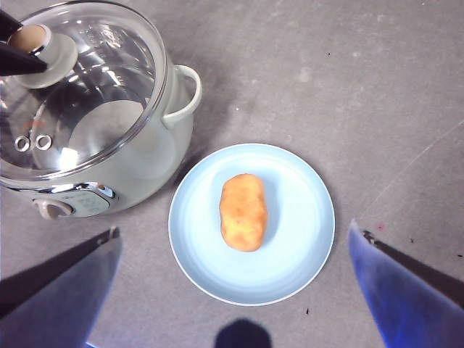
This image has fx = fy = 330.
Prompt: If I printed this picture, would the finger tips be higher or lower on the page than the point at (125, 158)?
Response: Lower

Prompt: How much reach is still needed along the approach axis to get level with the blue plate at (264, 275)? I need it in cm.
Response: 20.1 cm

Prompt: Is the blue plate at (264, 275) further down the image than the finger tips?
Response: Yep

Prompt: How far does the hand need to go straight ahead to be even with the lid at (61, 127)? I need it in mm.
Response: 341 mm

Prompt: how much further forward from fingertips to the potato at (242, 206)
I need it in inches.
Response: 8.4 in

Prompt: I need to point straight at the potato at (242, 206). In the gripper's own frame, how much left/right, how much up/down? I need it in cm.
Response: 0.6 cm right, then 9.6 cm down

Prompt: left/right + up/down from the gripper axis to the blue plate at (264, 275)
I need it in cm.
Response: 3.3 cm right, then 18.1 cm down

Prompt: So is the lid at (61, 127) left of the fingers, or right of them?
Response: Left

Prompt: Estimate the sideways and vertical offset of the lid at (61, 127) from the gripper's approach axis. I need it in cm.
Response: 24.7 cm left, then 3.5 cm down

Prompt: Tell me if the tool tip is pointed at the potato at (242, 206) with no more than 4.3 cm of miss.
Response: Nope

